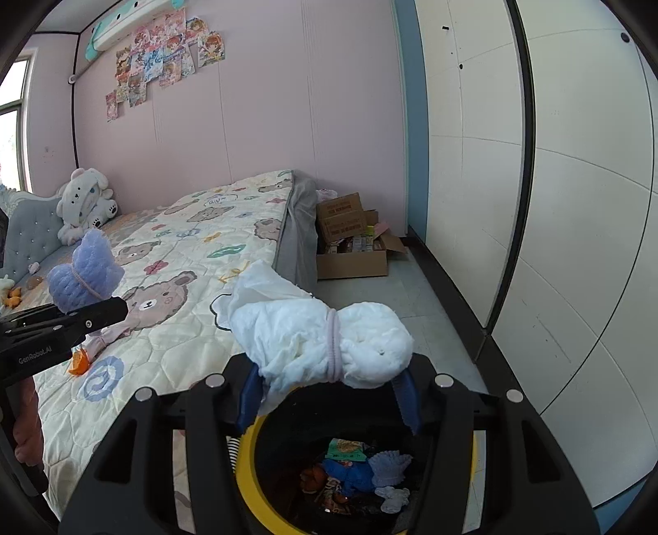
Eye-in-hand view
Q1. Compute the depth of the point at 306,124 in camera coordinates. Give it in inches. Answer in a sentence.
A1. The point at 306,124 sits about 56.7 inches away.

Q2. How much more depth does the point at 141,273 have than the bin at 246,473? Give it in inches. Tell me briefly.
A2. By about 15.0 inches.

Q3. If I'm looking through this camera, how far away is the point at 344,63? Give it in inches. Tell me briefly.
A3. Roughly 48.1 inches.

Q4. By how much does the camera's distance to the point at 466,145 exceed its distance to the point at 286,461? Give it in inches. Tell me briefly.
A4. 18.1 inches, approximately.

